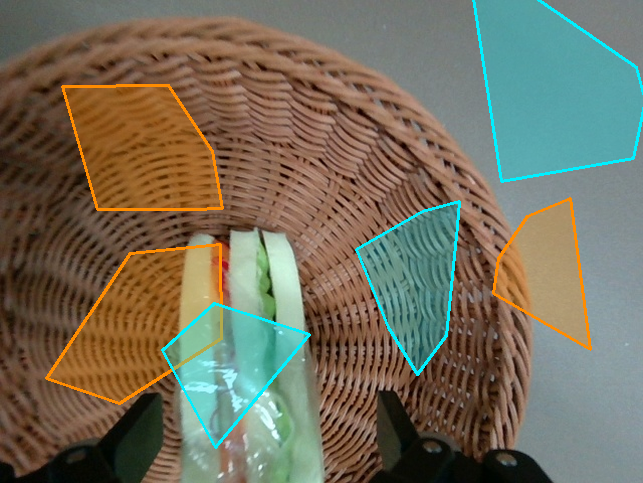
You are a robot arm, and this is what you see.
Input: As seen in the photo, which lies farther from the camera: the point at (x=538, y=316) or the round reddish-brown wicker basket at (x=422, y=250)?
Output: The point at (x=538, y=316).
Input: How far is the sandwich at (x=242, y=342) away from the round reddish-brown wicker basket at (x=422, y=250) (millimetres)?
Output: 100 mm.
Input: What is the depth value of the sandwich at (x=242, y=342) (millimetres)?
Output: 150 mm.
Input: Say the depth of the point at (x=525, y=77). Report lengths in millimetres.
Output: 213 mm.
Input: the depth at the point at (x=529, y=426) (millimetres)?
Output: 244 mm.
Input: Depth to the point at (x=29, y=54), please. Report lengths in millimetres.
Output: 145 mm.
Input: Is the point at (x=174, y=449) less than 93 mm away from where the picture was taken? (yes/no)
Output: No.
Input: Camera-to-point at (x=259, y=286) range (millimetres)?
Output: 164 mm.
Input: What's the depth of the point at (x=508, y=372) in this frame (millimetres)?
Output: 172 mm.
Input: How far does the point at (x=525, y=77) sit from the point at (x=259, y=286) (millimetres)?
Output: 183 mm.
